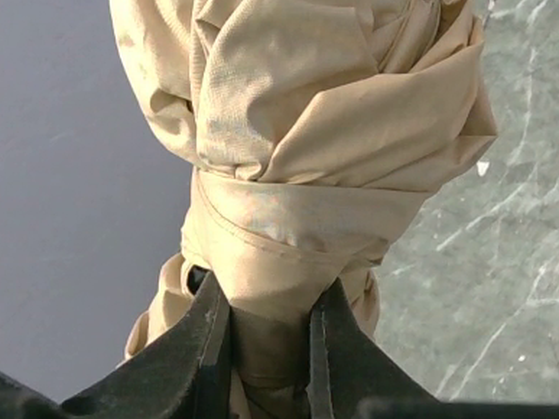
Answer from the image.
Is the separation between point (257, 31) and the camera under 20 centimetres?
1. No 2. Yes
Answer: 2. Yes
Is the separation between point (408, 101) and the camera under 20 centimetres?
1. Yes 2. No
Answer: 1. Yes
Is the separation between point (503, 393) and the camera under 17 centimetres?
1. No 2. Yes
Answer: 1. No
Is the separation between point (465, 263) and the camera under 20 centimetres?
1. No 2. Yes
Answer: 1. No
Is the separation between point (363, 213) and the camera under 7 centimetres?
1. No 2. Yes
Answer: 1. No
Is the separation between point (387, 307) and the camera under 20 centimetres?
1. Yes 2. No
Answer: 2. No
